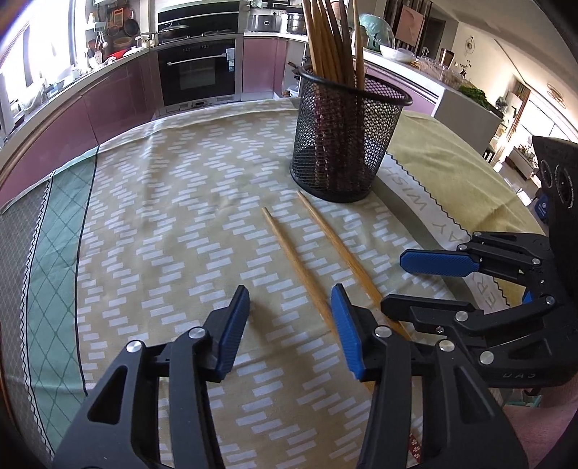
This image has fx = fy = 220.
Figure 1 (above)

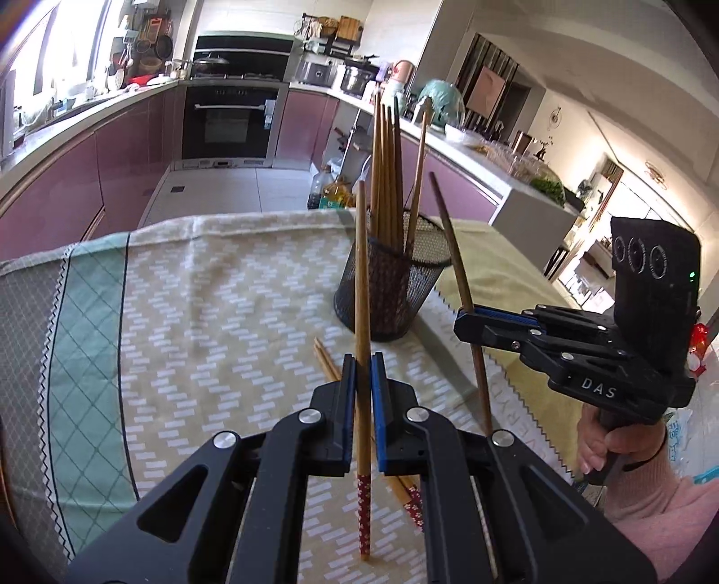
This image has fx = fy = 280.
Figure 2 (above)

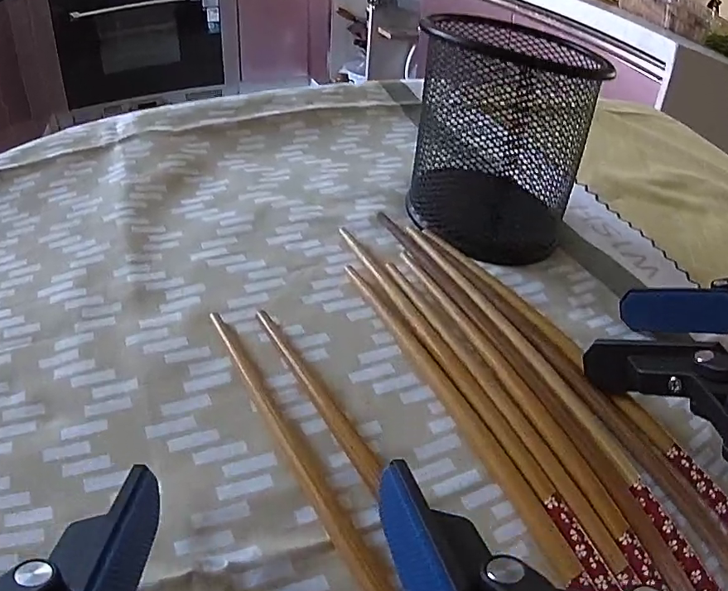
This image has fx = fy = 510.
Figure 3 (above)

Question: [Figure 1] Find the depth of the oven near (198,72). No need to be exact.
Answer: 157 centimeters.

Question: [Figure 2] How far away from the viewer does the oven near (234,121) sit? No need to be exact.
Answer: 170 centimeters.

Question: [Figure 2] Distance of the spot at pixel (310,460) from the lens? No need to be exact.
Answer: 7 centimeters.

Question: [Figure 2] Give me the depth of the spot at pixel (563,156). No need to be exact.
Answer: 352 centimeters.

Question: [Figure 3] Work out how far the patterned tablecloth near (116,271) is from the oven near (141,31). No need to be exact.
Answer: 220 centimeters.

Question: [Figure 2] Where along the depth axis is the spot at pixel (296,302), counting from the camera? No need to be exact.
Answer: 26 centimeters.

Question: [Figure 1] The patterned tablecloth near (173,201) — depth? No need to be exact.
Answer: 16 centimeters.

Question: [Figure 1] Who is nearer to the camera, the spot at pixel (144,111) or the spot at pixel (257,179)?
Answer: The spot at pixel (257,179).

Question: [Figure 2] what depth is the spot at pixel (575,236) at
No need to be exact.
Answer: 375 centimeters.

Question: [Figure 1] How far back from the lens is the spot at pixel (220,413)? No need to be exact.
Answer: 8 centimeters.

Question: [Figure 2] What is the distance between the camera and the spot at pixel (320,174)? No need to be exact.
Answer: 163 centimeters.

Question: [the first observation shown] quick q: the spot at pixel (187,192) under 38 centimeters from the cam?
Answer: Yes.

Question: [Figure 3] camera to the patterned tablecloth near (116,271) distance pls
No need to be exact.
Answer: 20 centimeters.

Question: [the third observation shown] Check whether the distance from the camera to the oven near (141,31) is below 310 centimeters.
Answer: Yes.

